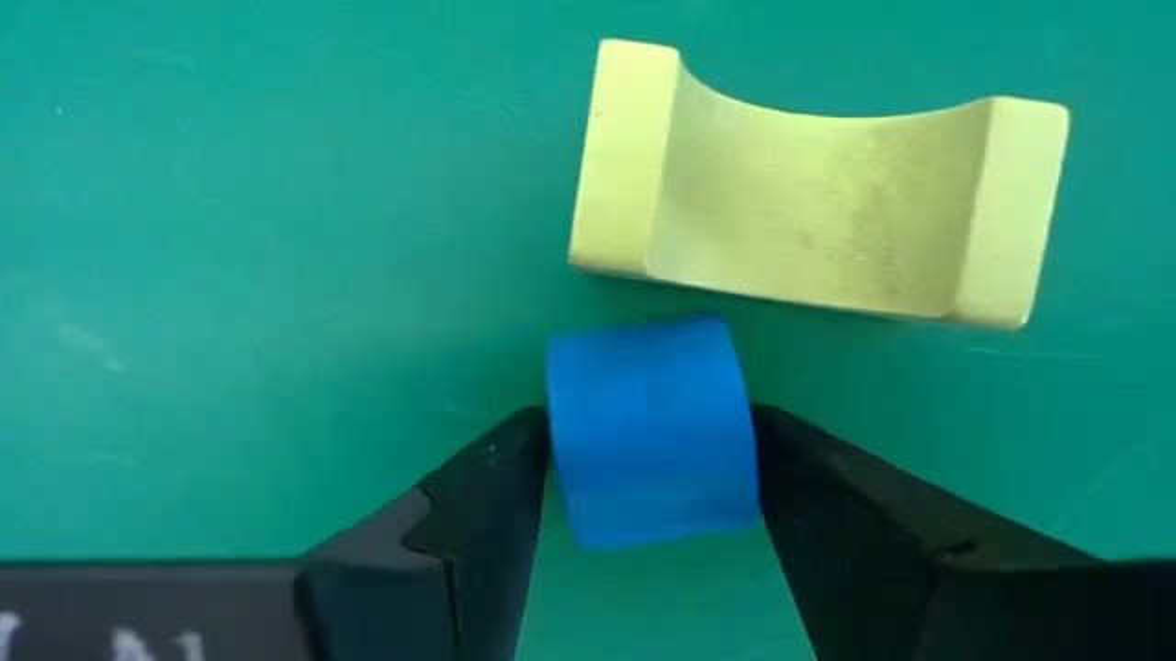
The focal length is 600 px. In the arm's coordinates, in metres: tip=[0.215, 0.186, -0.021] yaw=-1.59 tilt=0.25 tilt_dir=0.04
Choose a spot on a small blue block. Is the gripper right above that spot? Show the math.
Small blue block: at (655, 432)
Where the gripper would land: (647, 440)
Offset right in the picture ~ -0.001 m
Offset up in the picture ~ 0.009 m
Picture right, in the arm's axes = (cos(yaw), sin(yaw)) = (cos(-1.59), sin(-1.59)) = (-0.019, -1.000)
Picture up, in the arm's axes = (-sin(yaw), cos(yaw)) = (1.000, -0.019)
Move = offset right * picture right + offset up * picture up = -0.001 * (-0.019, -1.000) + 0.009 * (1.000, -0.019) = (0.009, 0.001) m
Goal = tip + move = (0.215, 0.186) + (0.009, 0.001) = (0.224, 0.187) m
Distance to move = sqrt(0.009**2 + 0.001**2) = 0.009 m
Lined up (within 0.02 m)? 0.009 < 0.02, so yes
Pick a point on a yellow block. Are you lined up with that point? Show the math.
Yellow block: at (820, 184)
Where the gripper would land: (647, 440)
Offset right in the picture ~ 0.024 m
Offset up in the picture ~ 0.043 m
Picture right, in the arm's axes = (cos(yaw), sin(yaw)) = (cos(-1.59), sin(-1.59)) = (-0.019, -1.000)
Picture up, in the arm's axes = (-sin(yaw), cos(yaw)) = (1.000, -0.019)
Move = offset right * picture right + offset up * picture up = 0.024 * (-0.019, -1.000) + 0.043 * (1.000, -0.019) = (0.043, -0.025) m
Goal = tip + move = (0.215, 0.186) + (0.043, -0.025) = (0.258, 0.161) m
Distance to move = sqrt(0.043**2 + (-0.025)**2) = 0.050 m
Lined up (within 0.02 m)? 0.050 >= 0.02, so no
